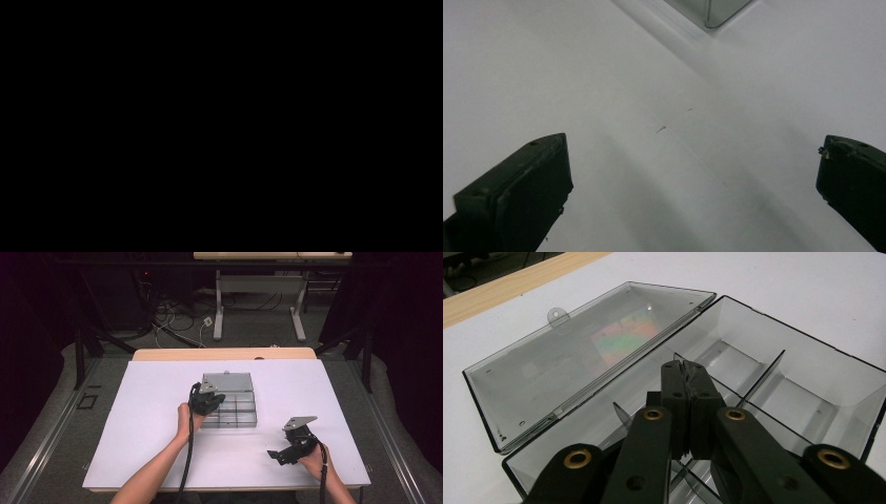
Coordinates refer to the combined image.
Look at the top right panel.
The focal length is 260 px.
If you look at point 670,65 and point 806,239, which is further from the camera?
point 670,65

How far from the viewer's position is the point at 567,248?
11.9 cm

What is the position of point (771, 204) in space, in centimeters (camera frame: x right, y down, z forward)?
(5.0, 3.7, 11.8)

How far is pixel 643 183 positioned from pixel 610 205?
19mm

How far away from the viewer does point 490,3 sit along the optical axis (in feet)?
0.614

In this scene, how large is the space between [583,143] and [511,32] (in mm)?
100

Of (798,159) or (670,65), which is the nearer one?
(798,159)

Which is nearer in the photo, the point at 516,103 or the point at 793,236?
the point at 793,236

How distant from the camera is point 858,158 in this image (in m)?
0.072

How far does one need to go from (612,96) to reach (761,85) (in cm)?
8.5

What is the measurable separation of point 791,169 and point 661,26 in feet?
0.376

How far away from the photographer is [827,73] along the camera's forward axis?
142mm

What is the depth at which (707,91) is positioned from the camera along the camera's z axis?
5.67 inches

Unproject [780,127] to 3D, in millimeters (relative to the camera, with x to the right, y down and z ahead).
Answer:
(61, 1, 132)

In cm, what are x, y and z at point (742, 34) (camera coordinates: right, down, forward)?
(4.9, -5.6, 15.7)

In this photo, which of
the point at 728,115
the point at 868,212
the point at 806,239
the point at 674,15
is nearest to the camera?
the point at 868,212

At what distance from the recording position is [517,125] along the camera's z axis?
0.481ft

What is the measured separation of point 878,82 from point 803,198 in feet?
0.264

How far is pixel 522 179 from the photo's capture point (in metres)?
0.061

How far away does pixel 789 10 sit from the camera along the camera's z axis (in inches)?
6.34

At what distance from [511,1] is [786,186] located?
216 mm

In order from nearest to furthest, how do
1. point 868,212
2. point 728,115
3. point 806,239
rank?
point 868,212 < point 806,239 < point 728,115

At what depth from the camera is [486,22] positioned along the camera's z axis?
0.180 meters
